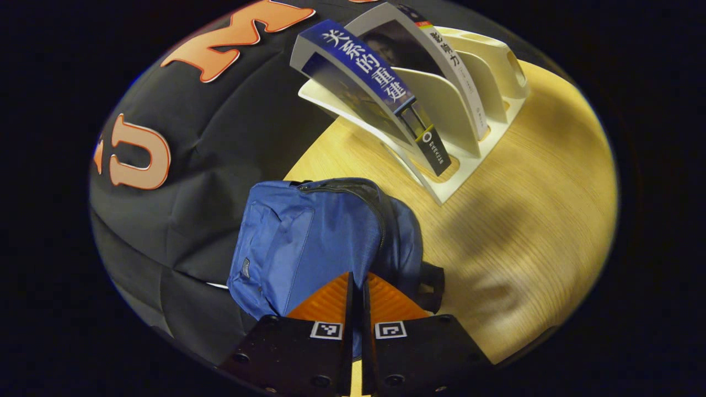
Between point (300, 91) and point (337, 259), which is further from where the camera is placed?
point (300, 91)

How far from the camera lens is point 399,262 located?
175mm

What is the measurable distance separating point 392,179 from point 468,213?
13.9 centimetres

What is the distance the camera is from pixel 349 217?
0.20 m

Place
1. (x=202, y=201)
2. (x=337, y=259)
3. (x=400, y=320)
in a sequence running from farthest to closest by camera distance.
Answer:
(x=202, y=201)
(x=337, y=259)
(x=400, y=320)

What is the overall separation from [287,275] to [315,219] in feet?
0.36

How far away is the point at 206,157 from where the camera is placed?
36.3 centimetres

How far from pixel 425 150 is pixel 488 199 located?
0.343 feet

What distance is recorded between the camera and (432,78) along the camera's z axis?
0.353ft

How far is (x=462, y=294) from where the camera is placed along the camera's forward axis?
14.7 centimetres

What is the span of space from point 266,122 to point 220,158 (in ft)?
0.59

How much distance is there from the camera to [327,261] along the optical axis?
201 mm

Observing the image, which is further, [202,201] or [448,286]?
[202,201]

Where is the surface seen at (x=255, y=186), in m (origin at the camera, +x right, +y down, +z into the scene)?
(-0.229, -0.043, 0.373)

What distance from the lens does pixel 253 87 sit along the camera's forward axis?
0.996ft

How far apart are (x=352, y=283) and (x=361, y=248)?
0.05 metres

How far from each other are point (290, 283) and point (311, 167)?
1.180ft

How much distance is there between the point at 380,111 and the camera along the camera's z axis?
0.16 meters

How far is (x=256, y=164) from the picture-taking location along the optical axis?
18.92 inches

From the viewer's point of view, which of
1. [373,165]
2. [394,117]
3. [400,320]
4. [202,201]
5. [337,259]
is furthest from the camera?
[202,201]

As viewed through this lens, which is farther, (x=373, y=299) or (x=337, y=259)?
(x=337, y=259)

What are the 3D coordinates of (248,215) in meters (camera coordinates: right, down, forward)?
(-0.238, 0.036, 0.354)

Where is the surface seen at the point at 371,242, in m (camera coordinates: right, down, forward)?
(0.018, 0.043, 0.159)
